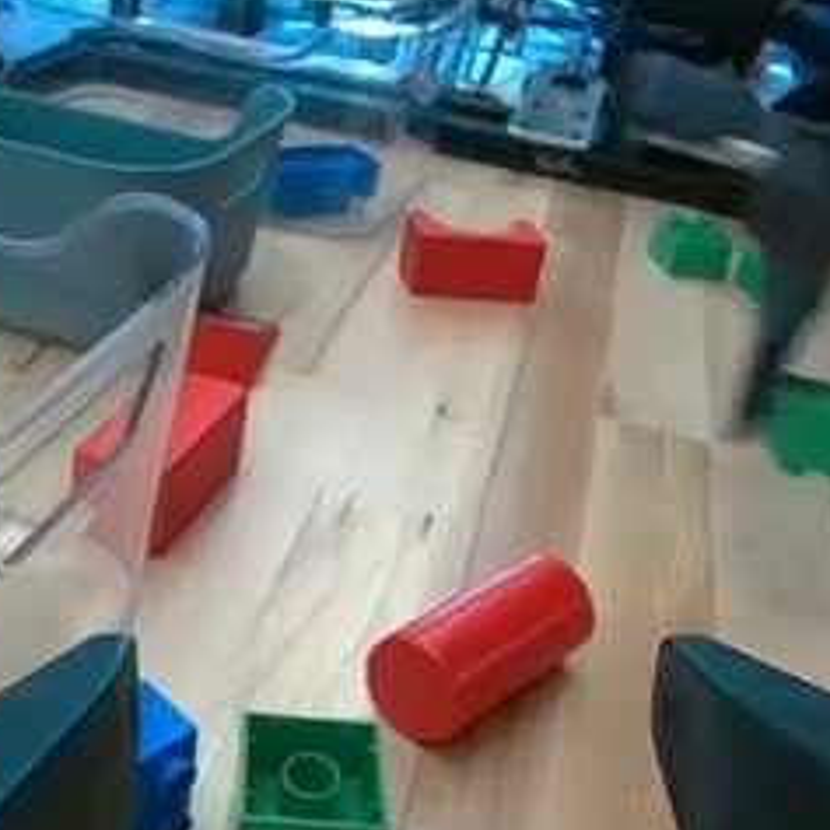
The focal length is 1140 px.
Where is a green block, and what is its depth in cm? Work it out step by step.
Pixel: (309, 800)
Edge pixels: (238, 796), (384, 808)
Apparent size = √((384 − 238)² + (808 − 796)²) = 146 px
Real size ≈ 3.2 cm
Depth = focal length × real size / apparent size = 1140 × 3.2 / 146 = 25.0 cm
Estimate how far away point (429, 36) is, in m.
0.626
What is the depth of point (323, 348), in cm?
46.2
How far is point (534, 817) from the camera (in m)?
0.267
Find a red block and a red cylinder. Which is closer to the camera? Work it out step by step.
Red block: at (460, 264), depth ≈ 51.8 cm
Red cylinder: at (499, 635), depth ≈ 28.4 cm
Comparison: 28.4 < 51.8
Answer: red cylinder
